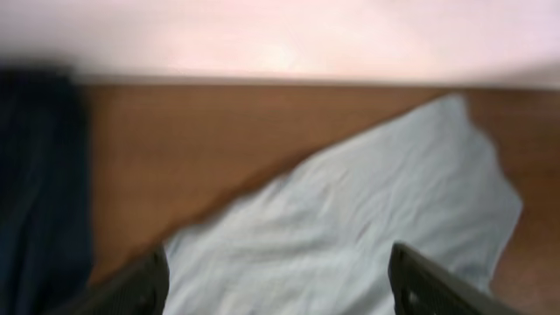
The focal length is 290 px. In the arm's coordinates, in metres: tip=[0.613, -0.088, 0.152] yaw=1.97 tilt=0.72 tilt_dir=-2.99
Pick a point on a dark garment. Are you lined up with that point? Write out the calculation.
Dark garment: pixel (45, 230)
Going straight down, the gripper lands at: (241, 239)
Error right in the image ~ -0.131 m
Error up in the image ~ 0.005 m
Image right, in the arm's axes = (cos(yaw), sin(yaw)) = (cos(1.97), sin(1.97)) = (-0.389, 0.921)
Image up, in the arm's axes = (-sin(yaw), cos(yaw)) = (-0.921, -0.389)
Move = error right * image right + error up * image up = -0.131 * (-0.389, 0.921) + 0.005 * (-0.921, -0.389) = (0.046, -0.123) m
New position = tip + move = (0.613, -0.088) + (0.046, -0.123) = (0.659, -0.211) m
Length of the move = sqrt(0.046**2 + (-0.123)**2) = 0.131 m
Lined up (within 0.02 m)? 0.131 >= 0.02, so no
